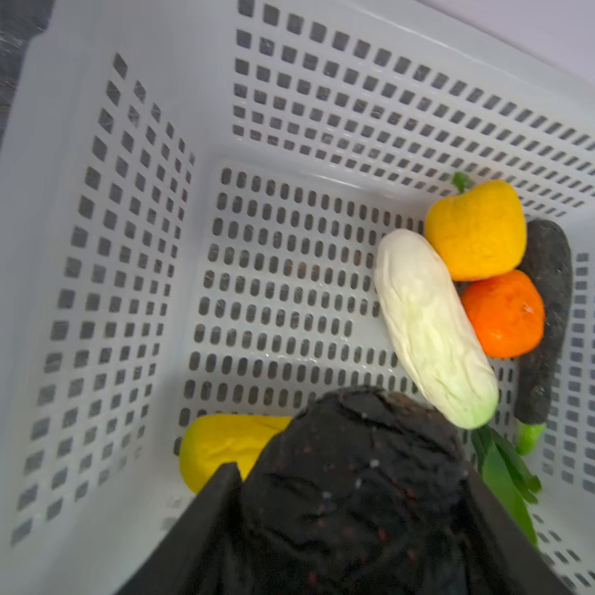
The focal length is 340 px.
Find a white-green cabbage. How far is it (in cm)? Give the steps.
Position in the image: (434, 339)
Endpoints: (387, 234), (474, 427)
Span in pixels = √((474 - 387)² + (427 - 234)²) = 212 px
Real span ≈ 12.7 cm
Distance = focal length × real span / span in pixels = 340 × 12.7 / 212 = 20.4 cm
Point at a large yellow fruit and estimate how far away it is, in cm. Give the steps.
Position in the image: (477, 221)
Endpoints: (435, 249), (524, 216)
Span in pixels = √((524 - 435)² + (249 - 216)²) = 95 px
Real span ≈ 5.5 cm
Distance = focal length × real span / span in pixels = 340 × 5.5 / 95 = 19.7 cm
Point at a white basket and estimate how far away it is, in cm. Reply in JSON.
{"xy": [209, 129], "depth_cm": 19.3}
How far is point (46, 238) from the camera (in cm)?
11.3
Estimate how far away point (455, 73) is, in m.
0.159
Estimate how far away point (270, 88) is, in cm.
17.2
